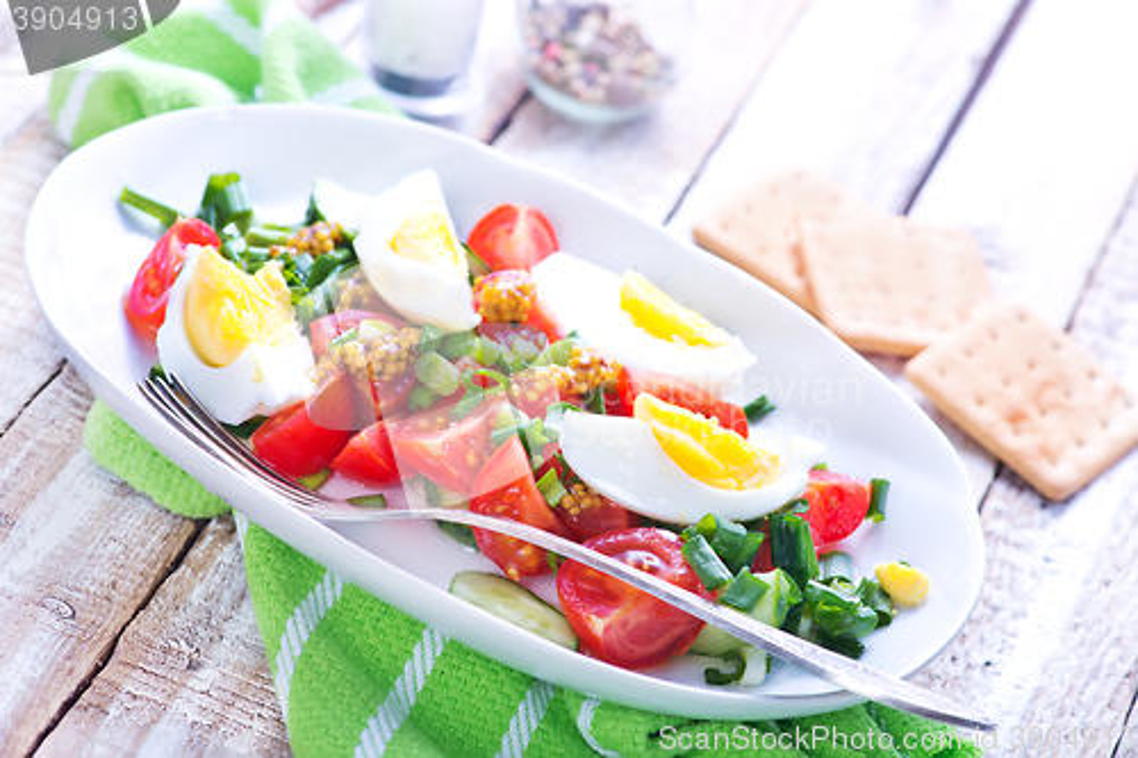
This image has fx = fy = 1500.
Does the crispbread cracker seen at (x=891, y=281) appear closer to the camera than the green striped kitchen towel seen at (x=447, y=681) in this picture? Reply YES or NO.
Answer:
NO
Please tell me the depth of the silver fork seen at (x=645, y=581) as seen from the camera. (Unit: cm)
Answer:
30 centimeters
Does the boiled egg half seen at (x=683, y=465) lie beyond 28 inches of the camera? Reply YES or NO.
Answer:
NO
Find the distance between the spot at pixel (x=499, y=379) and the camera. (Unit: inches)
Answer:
13 inches
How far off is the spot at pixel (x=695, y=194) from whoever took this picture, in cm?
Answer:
45 centimeters
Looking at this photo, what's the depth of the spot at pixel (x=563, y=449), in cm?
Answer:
32 centimeters
